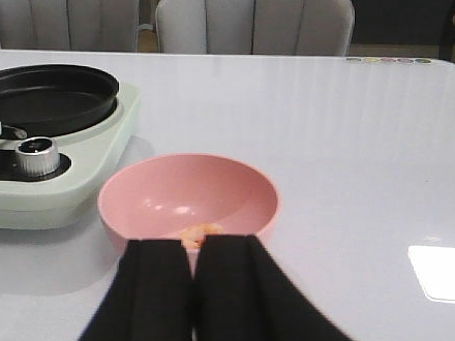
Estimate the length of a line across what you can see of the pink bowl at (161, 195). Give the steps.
True span: about 13.1 cm
Opposite edges: (98, 206), (279, 194)
Apparent span = sqrt((279 - 98)^2 + (206 - 194)^2) = 181 px
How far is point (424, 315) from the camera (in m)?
0.343
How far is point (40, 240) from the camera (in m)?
0.421
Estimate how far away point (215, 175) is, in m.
0.425
